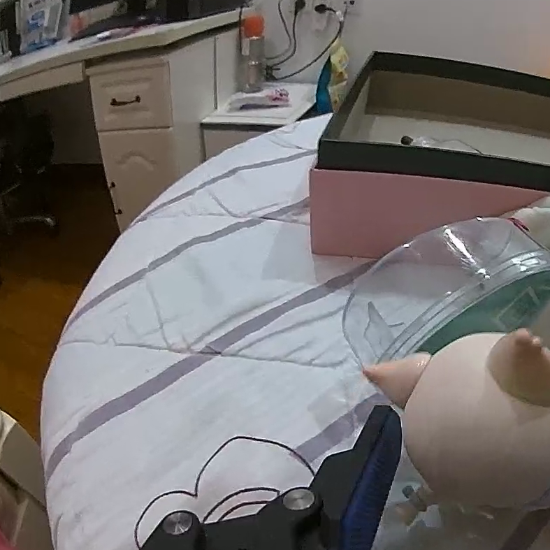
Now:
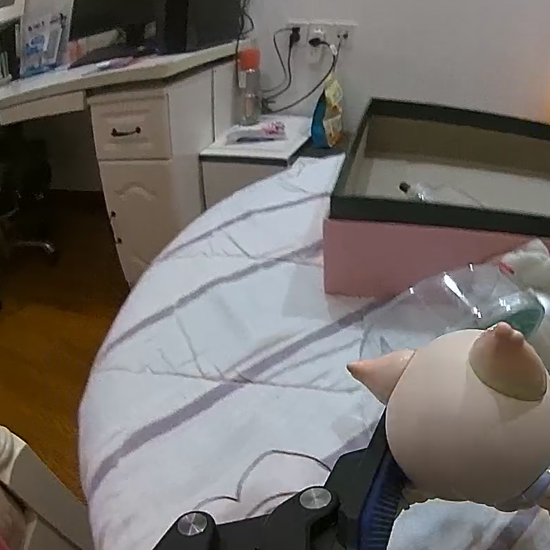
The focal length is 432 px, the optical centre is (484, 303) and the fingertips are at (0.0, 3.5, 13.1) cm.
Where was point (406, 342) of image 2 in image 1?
[400, 308]
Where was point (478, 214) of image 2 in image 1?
[487, 163]
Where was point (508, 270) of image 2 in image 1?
[522, 226]
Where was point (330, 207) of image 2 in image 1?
[317, 155]
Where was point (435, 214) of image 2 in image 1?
[437, 162]
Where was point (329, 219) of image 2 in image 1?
[316, 168]
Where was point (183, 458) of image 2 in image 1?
[142, 441]
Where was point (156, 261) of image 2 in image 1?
[134, 222]
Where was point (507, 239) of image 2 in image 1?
[521, 193]
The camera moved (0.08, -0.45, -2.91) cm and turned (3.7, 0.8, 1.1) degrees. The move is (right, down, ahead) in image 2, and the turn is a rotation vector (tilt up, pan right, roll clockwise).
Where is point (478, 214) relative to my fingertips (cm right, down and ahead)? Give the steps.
Match in image 1: (487, 163)
Lens distortion: too large to triangulate
Estimated depth ≈ 22.1 cm
Right of the camera = (x − centre x) × depth ÷ focal length = (478 − 484) × 22.1 ÷ 432 = -0.3 cm
Down from the camera = (y − centre y) × depth ÷ focal length = (214 − 303) × 22.1 ÷ 432 = -4.6 cm
From the fingertips = (right, down, depth) − fingertips = (-0.3, -4.6, 22.1) − (0.0, 3.5, 13.1) = (-0.3, -8.1, 9.0) cm
If I closed now, would that point be between the fingertips? no
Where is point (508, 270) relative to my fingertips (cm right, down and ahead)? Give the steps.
Match in image 1: (522, 226)
Lens distortion: small
With the camera's turn undone = (522, 226) rotated by (-3.7, -0.8, -1.1) degrees = (514, 254)
Disparity in y = 254 − 270 = -16 px
Pixels from centre = 254 − 303 = -49 px
Depth = (focal length × move down − pixels from centre × move ahead) ÷ disparity = (432 × (-0.45) − (-49) × (-2.91)) ÷ (-16) = (-194.4 − 142.59) ÷ (-16) = -336.99 ÷ (-16) = 21.1 cm
Right of the camera = (x − centre x) × depth ÷ focal length = (508 − 484) × 21.1 ÷ 432 = 1.2 cm
Down from the camera = (y − centre y) × depth ÷ focal length = (270 − 303) × 21.1 ÷ 432 = -1.6 cm
From the fingertips = (right, down, depth) − fingertips = (1.2, -1.6, 21.1) − (0.0, 3.5, 13.1) = (1.2, -5.1, 8.0) cm
If I closed now, would that point be between the fingertips? no
